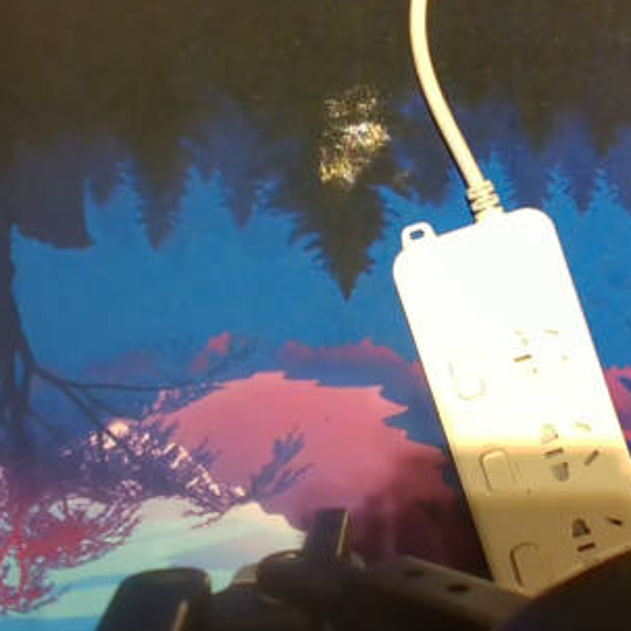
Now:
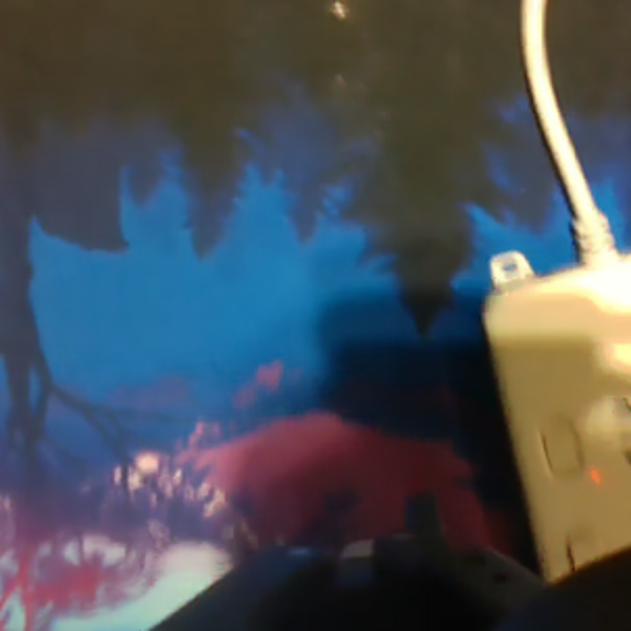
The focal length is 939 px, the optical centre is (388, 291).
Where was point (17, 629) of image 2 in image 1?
[14, 582]
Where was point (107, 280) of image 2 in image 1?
[77, 272]
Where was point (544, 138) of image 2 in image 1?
[436, 124]
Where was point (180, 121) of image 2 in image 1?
[131, 135]
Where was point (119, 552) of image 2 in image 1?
[99, 508]
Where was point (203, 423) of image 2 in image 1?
[165, 391]
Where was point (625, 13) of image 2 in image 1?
[494, 17]
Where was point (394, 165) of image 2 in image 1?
[313, 157]
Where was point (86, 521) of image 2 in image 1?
[69, 483]
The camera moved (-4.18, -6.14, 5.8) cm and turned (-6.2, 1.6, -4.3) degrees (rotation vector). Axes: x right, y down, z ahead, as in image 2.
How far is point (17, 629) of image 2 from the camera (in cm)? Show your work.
Match in image 1: (14, 582)
Lens distortion: small
Without the rotation = (14, 582) rotated by (6.2, -1.6, 4.3) degrees = (-24, 448)
Parallax in y = 448 − 629 = -181 px
Pixels from centre = 448 − 291 = 157 px
Depth = (focal length × move down − pixels from centre × move ahead) / parallax = (939 × (-6.14) − 157 × 5.8) / (-181) = (-5765.46 − 910.6) / (-181) = -6676.06 / (-181) = 36.9 cm
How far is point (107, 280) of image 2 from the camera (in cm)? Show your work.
Match in image 1: (77, 272)
Lens distortion: small
Without the rotation = (77, 272) rotated by (6.2, -1.6, 4.3) degrees = (51, 144)
Parallax in y = 144 − 280 = -136 px
Pixels from centre = 144 − 291 = -147 px
Depth = (focal length × move down − pixels from centre × move ahead) / parallax = (939 × (-6.14) − (-147) × 5.8) / (-136) = (-5765.46 − (-852.6)) / (-136) = -4912.86 / (-136) = 36.1 cm
